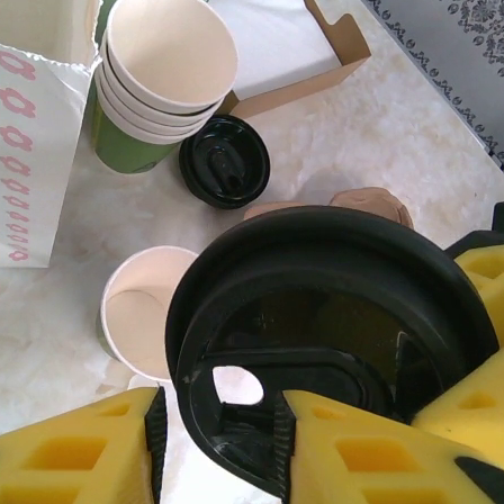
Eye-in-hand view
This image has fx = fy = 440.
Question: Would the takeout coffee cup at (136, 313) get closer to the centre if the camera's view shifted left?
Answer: yes

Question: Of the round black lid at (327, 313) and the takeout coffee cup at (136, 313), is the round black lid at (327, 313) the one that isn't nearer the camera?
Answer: no

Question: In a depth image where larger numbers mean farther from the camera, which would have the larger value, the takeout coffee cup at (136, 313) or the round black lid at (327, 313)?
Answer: the takeout coffee cup

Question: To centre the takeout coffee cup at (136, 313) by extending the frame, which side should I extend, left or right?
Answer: left

